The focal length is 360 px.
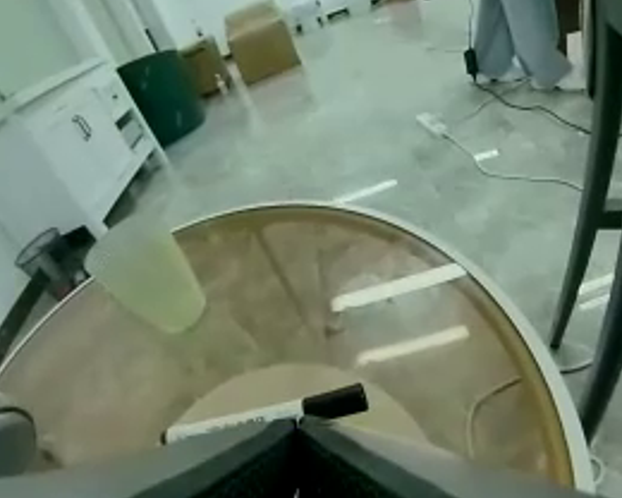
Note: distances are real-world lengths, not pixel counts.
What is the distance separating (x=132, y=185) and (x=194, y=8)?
3.84 metres

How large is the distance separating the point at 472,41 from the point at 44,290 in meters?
2.38

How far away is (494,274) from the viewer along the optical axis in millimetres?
791

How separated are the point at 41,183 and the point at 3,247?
41.1 cm

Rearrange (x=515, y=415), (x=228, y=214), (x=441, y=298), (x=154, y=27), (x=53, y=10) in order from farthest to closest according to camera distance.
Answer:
(x=154, y=27) > (x=53, y=10) > (x=228, y=214) > (x=441, y=298) > (x=515, y=415)

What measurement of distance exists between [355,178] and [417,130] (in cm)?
38.0

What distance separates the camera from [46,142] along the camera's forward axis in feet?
4.04

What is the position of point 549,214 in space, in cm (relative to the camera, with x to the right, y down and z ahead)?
(62.8, -9.0, 85.9)

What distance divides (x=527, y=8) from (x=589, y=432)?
1516 mm

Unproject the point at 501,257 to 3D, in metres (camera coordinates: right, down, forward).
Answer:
(0.460, 0.021, 0.821)

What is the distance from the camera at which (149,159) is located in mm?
2190

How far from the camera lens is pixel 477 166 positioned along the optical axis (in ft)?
3.67

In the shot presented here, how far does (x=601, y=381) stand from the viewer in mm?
239

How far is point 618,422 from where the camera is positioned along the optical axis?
1.552 ft

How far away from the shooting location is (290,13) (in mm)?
4556

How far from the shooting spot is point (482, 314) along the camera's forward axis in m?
0.24

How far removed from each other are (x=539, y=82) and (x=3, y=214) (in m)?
2.42

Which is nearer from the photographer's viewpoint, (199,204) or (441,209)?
(441,209)

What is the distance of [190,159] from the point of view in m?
2.15

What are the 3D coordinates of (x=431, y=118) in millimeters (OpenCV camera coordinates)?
(514, -552, 1446)

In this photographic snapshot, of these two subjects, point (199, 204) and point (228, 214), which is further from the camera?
point (199, 204)

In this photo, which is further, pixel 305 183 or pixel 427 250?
pixel 305 183

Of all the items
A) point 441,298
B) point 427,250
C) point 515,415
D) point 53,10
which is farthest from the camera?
point 53,10
